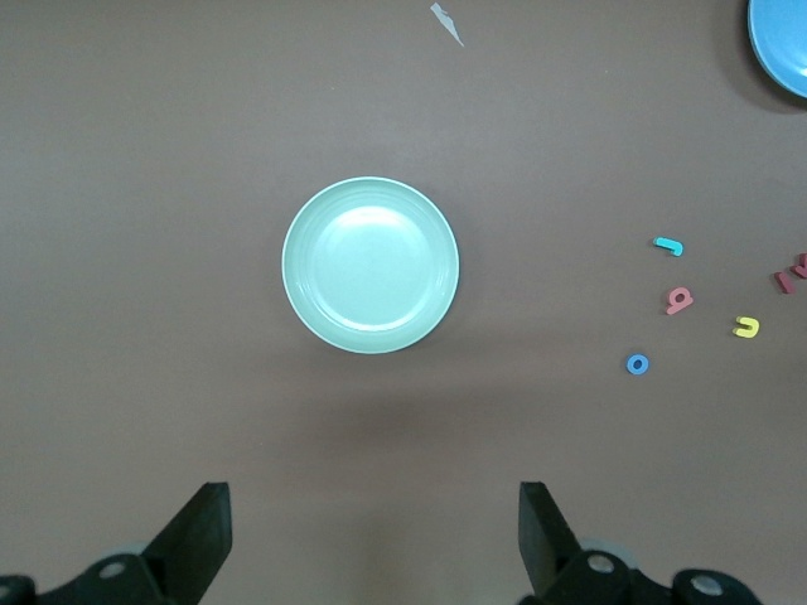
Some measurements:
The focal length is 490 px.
The gripper-frame move from the fingertips to the smooth round green plate at x=371, y=257 is 3.2 centimetres to the left, 8.5 centimetres up and 40.9 centimetres forward.
